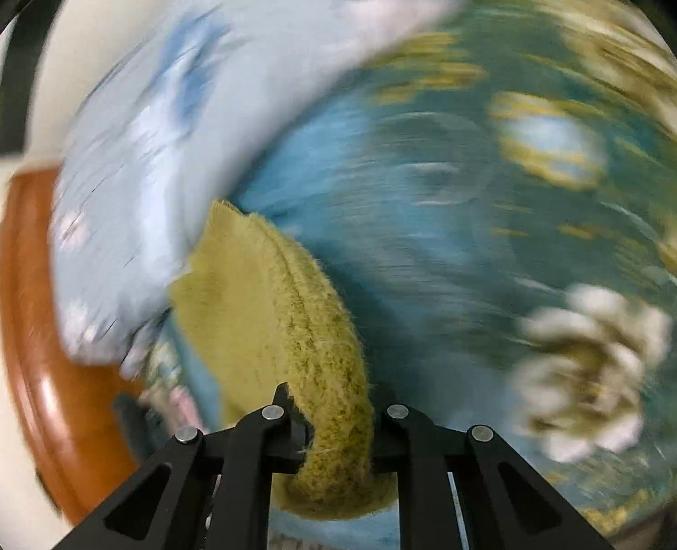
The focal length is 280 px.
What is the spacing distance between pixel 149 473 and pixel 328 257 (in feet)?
0.826

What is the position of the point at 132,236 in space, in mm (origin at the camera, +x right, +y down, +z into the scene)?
(-489, -98, 531)

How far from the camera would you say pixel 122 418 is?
0.439 meters

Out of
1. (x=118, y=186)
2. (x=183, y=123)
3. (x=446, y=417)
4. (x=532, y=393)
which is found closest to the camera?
(x=532, y=393)

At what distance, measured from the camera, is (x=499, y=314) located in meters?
0.192

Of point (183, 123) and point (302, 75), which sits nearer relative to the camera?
point (302, 75)

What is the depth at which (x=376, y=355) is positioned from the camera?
261 mm

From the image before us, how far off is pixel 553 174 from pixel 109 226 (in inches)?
35.44

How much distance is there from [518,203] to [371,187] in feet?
0.427

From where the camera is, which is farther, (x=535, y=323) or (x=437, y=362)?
(x=437, y=362)

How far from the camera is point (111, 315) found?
0.550 metres

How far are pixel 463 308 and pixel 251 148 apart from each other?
277mm

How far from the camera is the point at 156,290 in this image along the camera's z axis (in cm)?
47.9

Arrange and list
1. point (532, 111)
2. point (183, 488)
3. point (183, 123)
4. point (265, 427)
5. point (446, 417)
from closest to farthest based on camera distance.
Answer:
1. point (183, 488)
2. point (265, 427)
3. point (532, 111)
4. point (446, 417)
5. point (183, 123)

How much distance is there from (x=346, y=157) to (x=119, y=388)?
3.397 feet

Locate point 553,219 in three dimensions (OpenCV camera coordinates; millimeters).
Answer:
(159, -43, 158)

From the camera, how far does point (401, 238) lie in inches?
9.28

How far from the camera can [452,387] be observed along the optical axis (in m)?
0.218

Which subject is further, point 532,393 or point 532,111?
point 532,393

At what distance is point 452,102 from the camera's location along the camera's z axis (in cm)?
18.8

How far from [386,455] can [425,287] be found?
0.181 metres

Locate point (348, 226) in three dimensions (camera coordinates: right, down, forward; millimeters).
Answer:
(9, -47, 266)

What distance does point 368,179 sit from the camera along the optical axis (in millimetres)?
246
